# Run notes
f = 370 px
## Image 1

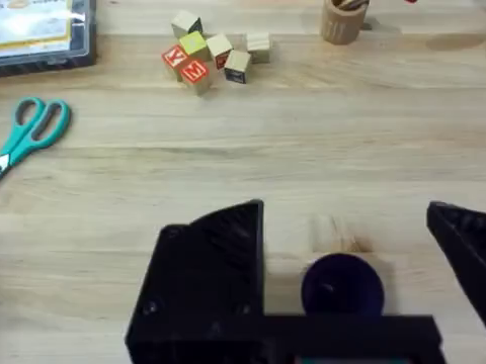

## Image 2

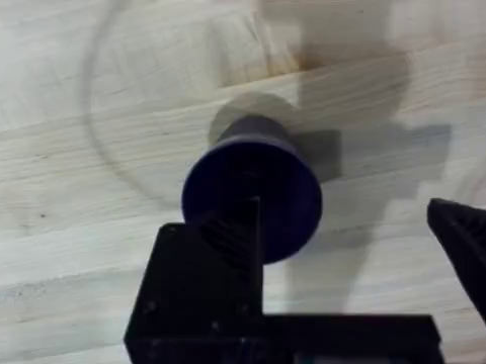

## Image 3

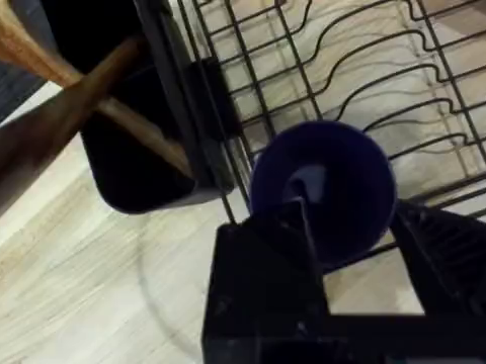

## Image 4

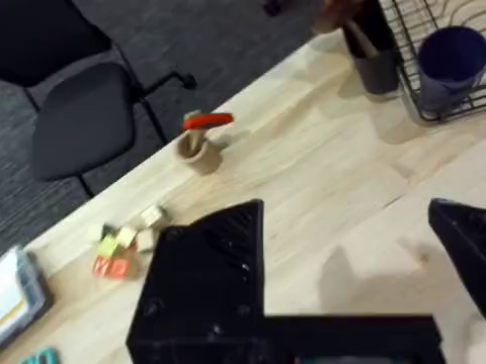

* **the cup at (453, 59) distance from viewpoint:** 46.4 cm
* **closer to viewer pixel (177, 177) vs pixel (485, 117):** pixel (485, 117)
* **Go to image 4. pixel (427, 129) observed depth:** 51.8 cm
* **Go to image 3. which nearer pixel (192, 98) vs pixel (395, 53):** pixel (192, 98)
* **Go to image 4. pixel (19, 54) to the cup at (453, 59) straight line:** 143.8 cm
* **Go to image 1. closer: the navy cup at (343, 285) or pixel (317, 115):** the navy cup at (343, 285)
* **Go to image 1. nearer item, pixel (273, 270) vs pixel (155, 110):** pixel (273, 270)
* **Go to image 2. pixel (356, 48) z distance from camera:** 26.0 cm
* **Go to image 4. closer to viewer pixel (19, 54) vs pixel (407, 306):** pixel (407, 306)
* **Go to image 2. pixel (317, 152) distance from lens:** 29.1 cm
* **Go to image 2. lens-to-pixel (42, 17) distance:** 26.6 cm
